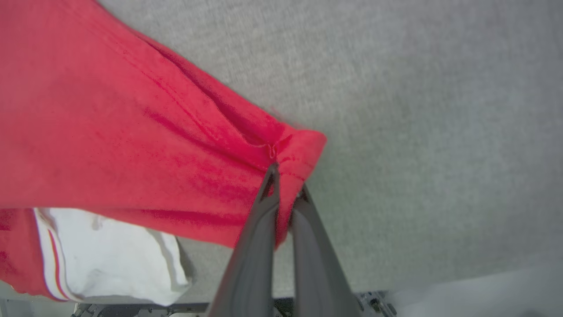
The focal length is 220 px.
### What's the depth to point [76, 185]? (in cm) Roughly is fine.
14

### I want to know how far point [240, 51] is from the camera. (in cm) Roughly is fine.
11

### How far is it from point [90, 87] over to point [489, 119]? (in cm) Roughly is fine.
22

